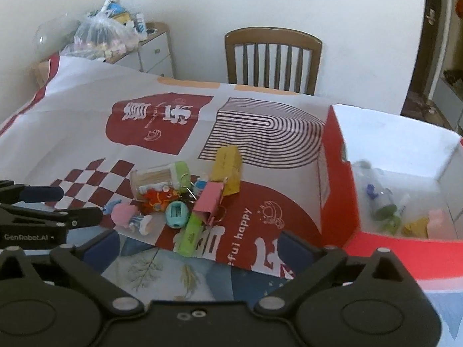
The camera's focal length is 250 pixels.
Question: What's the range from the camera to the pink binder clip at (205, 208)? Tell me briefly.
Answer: The pink binder clip at (205, 208) appears at a camera distance of 300 millimeters.

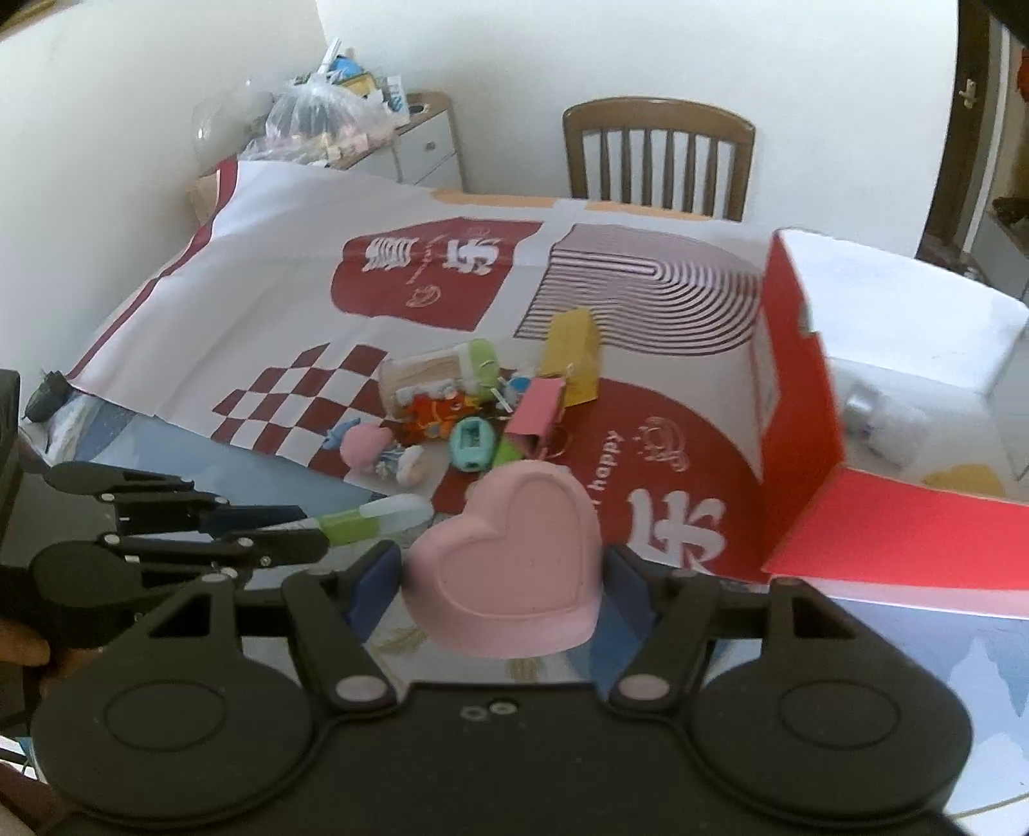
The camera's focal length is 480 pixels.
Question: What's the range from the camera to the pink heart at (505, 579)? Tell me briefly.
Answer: The pink heart at (505, 579) appears at a camera distance of 128 millimeters.

